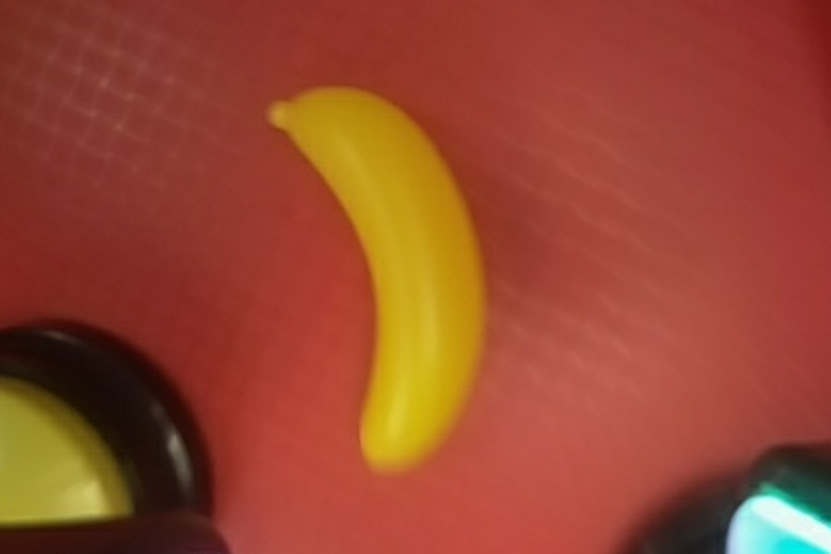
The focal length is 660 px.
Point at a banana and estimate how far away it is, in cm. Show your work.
Pixel: (397, 193)
Opposite edges: (348, 88), (446, 437)
Apparent size = sqrt((446 - 348)^2 + (437 - 88)^2) = 362 px
True size: about 8.0 cm
Distance from the camera = focal length * true size / apparent size = 660 * 8.0 / 362 = 14.6 cm
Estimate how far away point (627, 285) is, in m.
0.16
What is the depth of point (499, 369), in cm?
16.5
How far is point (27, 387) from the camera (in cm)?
14.3
